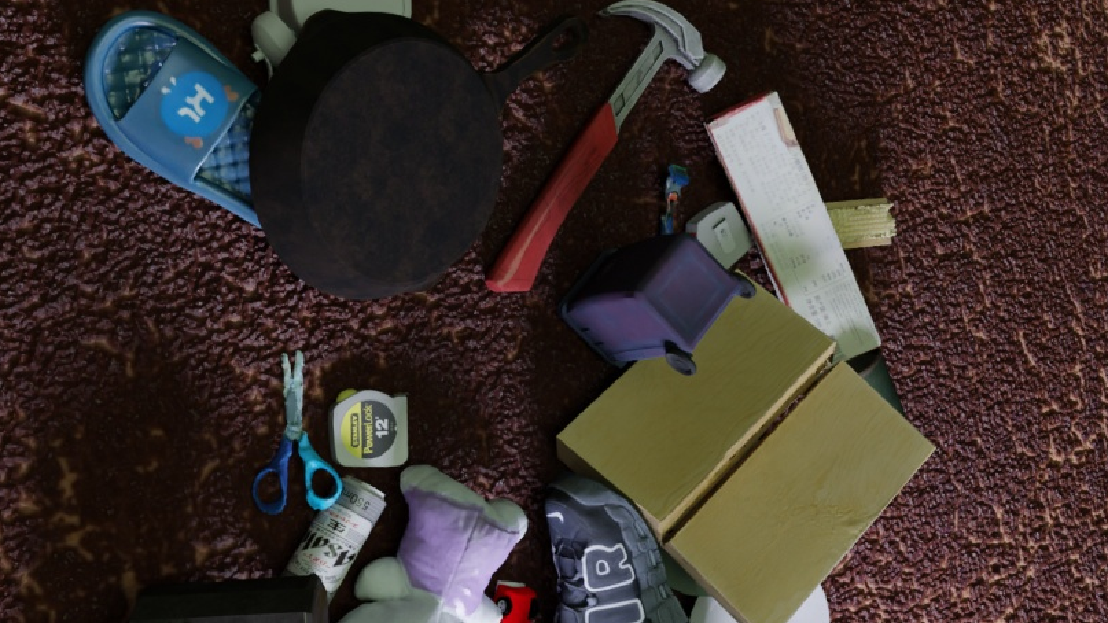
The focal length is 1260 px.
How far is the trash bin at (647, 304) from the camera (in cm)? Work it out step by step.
Opposite edges: (701, 243), (605, 360)
Actual size across the line of sight ≈ 13.1 cm
Apparent size = √((701 - 605)² + (360 - 243)²) = 151 px
Distance = focal length · actual size / apparent size = 1260 · 13.1 / 151 = 109.3 cm
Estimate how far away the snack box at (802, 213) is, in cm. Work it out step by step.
Opposite edges: (740, 104), (850, 359)
Actual size across the line of sight ≈ 27.0 cm
Apparent size = √((850 - 740)² + (359 - 104)²) = 278 px
Distance = focal length · actual size / apparent size = 1260 · 27.0 / 278 = 122.4 cm
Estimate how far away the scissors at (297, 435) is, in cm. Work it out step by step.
Opposite edges: (282, 354), (329, 508)
Actual size across the line of sight ≈ 12.7 cm
Apparent size = √((329 - 282)² + (508 - 354)²) = 161 px
Distance = focal length · actual size / apparent size = 1260 · 12.7 / 161 = 99.4 cm
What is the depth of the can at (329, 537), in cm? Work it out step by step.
Opposite edges: (358, 479), (301, 576)
Actual size across the line of sight ≈ 8.9 cm
Apparent size = √((358 - 301)² + (576 - 479)²) = 113 px
Distance = focal length · actual size / apparent size = 1260 · 8.9 / 113 = 99.2 cm
